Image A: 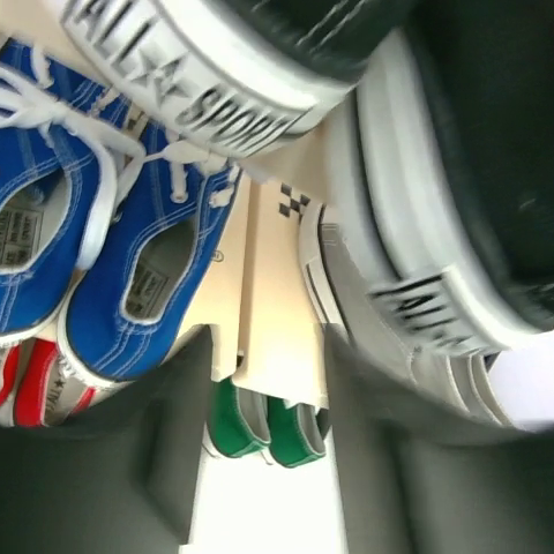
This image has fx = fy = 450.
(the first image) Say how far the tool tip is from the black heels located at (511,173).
roughly 9.0 cm
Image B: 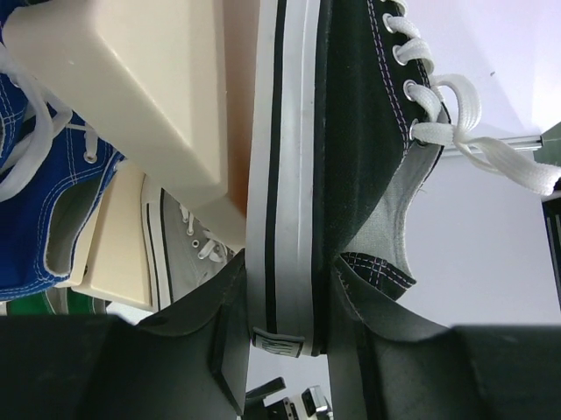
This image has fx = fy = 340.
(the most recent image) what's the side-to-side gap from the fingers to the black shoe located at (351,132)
right 2.5 cm
